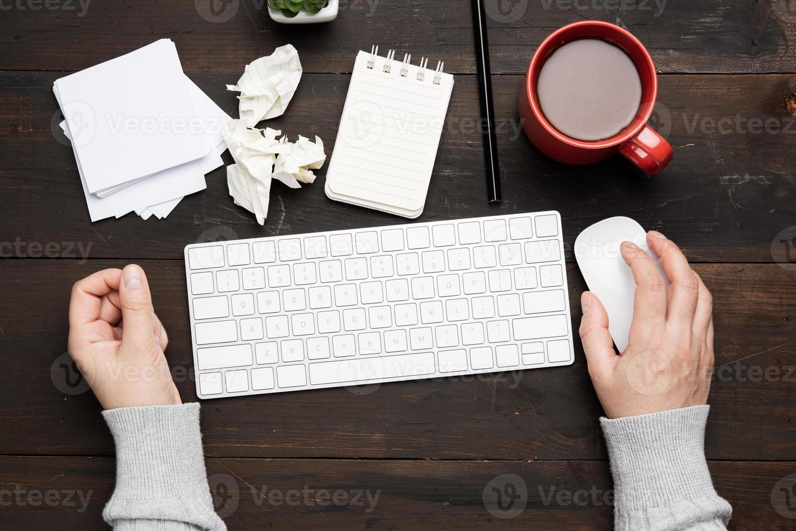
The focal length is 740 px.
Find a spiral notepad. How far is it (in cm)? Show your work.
Position in the image: (389, 133)
Edge pixels: (370, 208), (408, 55)
Span in the image = sqrt((408 - 370)^2 + (208 - 55)^2) = 158 px
True span: about 11.9 cm
Distance from the camera = focal length * true span / span in the image = 740 * 11.9 / 158 = 55.7 cm
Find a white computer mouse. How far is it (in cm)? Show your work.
Position in the image: (611, 270)
Edge pixels: (607, 219), (621, 351)
Span in the image = sqrt((621 - 607)^2 + (351 - 219)^2) = 133 px
True span: about 9.9 cm
Distance from the camera = focal length * true span / span in the image = 740 * 9.9 / 133 = 55.1 cm
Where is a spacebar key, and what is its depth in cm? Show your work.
Position in the image: (371, 368)
Edge pixels: (310, 374), (434, 364)
Span in the image = sqrt((434 - 310)^2 + (374 - 364)^2) = 124 px
True span: about 9.1 cm
Distance from the camera = focal length * true span / span in the image = 740 * 9.1 / 124 = 54.3 cm
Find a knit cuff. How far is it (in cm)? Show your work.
Position in the image: (658, 458)
Edge pixels: (611, 472), (704, 444)
Span in the image = sqrt((704 - 611)^2 + (472 - 444)^2) = 97 px
True span: about 6.9 cm
Distance from the camera = focal length * true span / span in the image = 740 * 6.9 / 97 = 52.6 cm
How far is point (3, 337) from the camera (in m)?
0.564
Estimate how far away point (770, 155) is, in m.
0.574
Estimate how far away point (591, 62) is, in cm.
51.5
